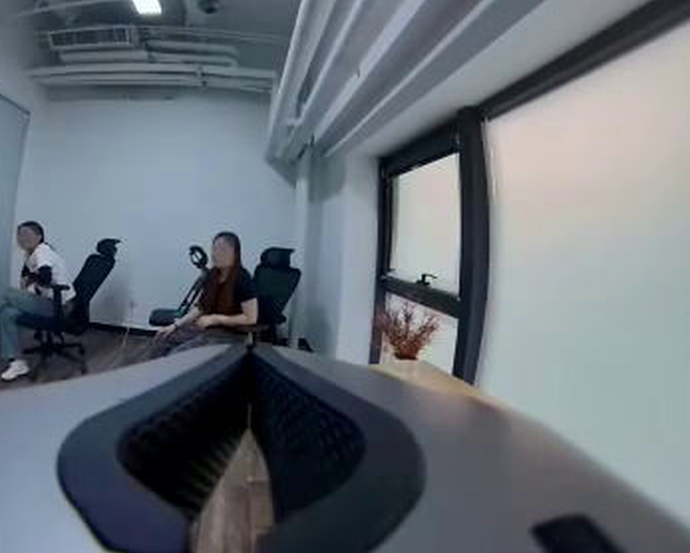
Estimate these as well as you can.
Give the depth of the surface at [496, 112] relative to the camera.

approximately 1.18 metres

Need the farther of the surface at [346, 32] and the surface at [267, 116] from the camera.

the surface at [267, 116]

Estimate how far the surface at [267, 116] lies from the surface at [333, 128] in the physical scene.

approximately 1.19 metres

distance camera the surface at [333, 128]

approximately 2.11 metres

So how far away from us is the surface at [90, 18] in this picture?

approximately 1.56 metres

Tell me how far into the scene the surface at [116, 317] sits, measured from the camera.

approximately 2.65 metres

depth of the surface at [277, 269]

approximately 2.35 metres

